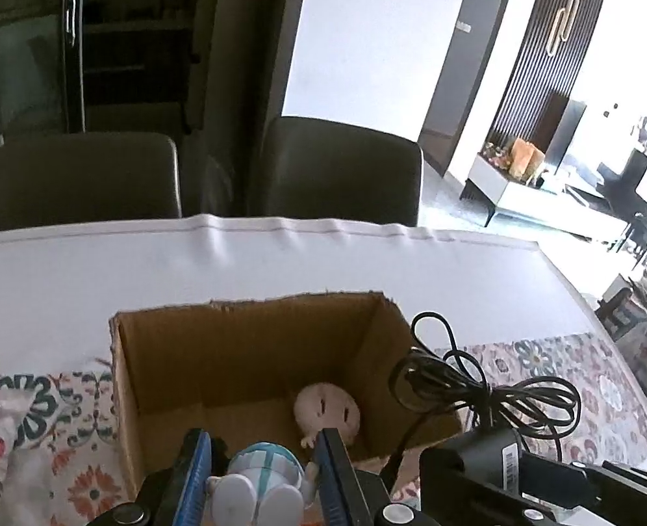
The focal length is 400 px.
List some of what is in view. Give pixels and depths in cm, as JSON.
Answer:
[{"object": "cardboard box", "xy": [163, 411], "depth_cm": 35.0}]

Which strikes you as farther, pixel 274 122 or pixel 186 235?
pixel 274 122

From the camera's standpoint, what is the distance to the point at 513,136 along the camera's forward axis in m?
2.687

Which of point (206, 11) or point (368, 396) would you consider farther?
point (206, 11)

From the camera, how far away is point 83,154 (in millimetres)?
567

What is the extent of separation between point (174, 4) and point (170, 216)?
2.758 meters

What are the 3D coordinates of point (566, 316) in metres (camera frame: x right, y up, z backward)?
(0.512, -0.083, -0.720)

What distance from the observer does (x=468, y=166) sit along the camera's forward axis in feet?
9.501

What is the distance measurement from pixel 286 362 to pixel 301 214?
545 millimetres

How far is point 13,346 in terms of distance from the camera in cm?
36.3

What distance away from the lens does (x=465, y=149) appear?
2895 millimetres

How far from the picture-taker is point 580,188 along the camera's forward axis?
120.22 inches

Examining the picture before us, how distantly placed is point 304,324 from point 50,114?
1.429 meters

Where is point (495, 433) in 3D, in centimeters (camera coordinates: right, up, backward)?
(7.5, -6.7, -14.7)

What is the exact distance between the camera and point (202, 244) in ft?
1.921

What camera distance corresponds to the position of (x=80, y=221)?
588mm

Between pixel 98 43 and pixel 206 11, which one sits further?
pixel 98 43

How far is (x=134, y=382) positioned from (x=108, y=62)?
3.075 metres
